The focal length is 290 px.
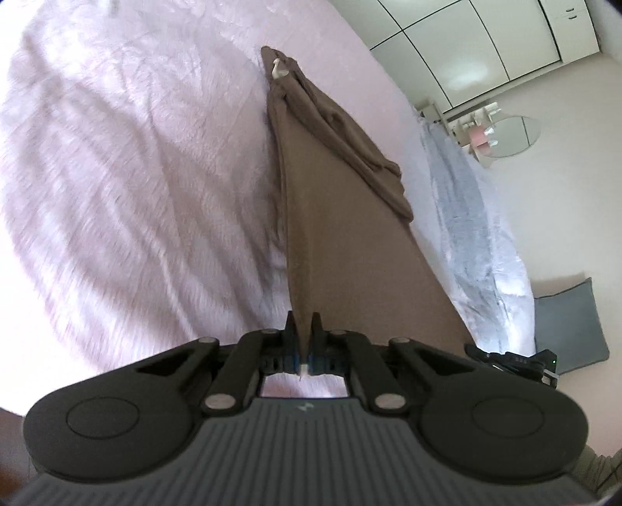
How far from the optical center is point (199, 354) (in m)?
0.083

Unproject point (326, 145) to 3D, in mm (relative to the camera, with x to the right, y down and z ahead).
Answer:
(27, -133, 348)

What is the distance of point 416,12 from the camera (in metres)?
1.400

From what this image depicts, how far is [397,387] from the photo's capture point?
6.6cm

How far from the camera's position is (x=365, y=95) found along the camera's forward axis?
67.3 cm

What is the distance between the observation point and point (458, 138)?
179.8 cm

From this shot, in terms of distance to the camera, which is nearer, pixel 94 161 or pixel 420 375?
pixel 420 375

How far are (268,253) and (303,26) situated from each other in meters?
0.628

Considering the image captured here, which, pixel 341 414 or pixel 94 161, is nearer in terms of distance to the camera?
pixel 341 414

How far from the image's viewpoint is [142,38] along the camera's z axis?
0.191m

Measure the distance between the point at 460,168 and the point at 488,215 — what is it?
0.790 feet

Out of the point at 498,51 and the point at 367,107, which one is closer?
the point at 367,107

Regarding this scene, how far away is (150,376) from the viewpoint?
0.065 m

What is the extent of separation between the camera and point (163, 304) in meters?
0.147

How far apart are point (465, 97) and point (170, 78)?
8.119 feet

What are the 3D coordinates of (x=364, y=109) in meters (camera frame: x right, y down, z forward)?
(0.141, -0.338, 0.623)
